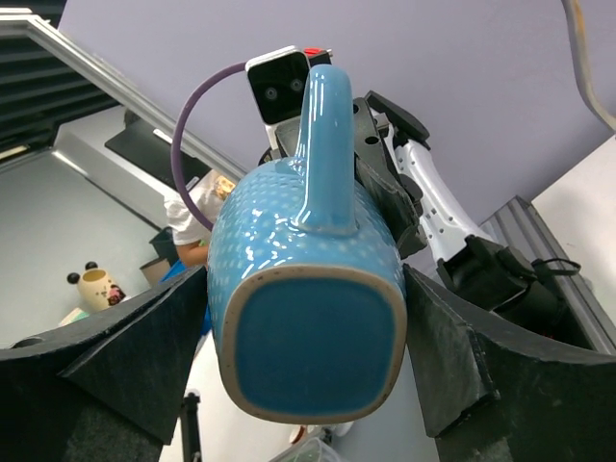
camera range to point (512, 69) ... 0.603 m
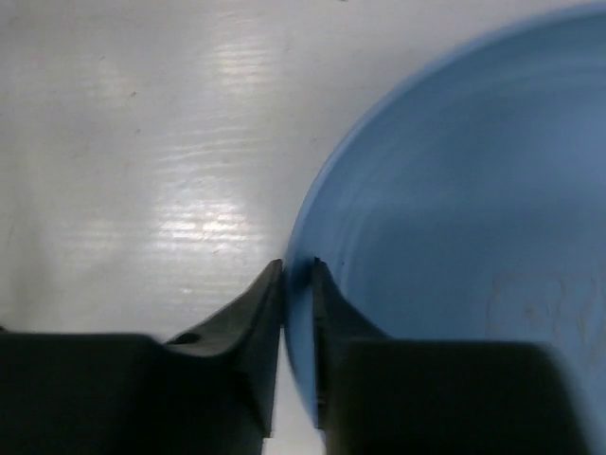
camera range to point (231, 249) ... 0.157 m
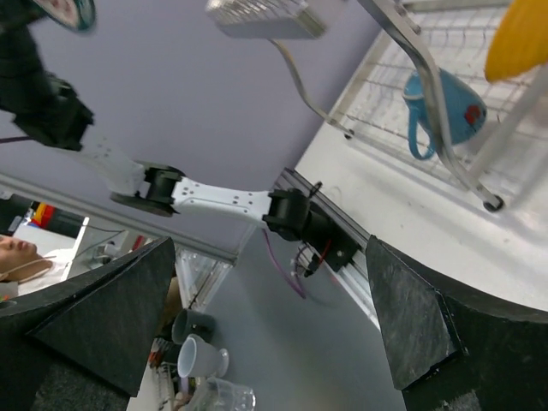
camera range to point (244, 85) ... 0.811 m
